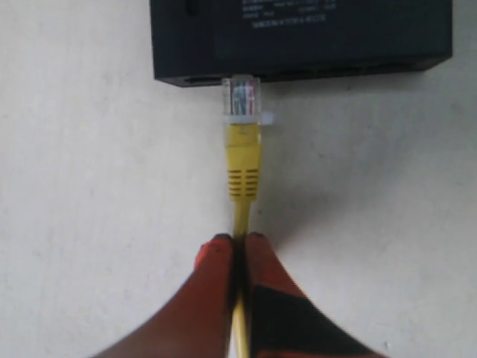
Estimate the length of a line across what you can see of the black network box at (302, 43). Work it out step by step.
True span ≈ 7.9 cm
Opposite edges: (152, 43), (452, 43)
Span in the image = 452 − 152 = 300 px
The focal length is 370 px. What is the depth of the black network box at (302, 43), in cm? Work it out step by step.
Distance from the camera = focal length × true span / span in the image = 370 × 7.9 / 300 = 9.7 cm
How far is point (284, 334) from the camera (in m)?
0.07
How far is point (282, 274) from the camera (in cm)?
9.0
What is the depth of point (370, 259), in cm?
12.5
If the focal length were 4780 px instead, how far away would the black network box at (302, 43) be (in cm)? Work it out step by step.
Distance from the camera = focal length × true span / span in the image = 4780 × 7.9 / 300 = 125.9 cm
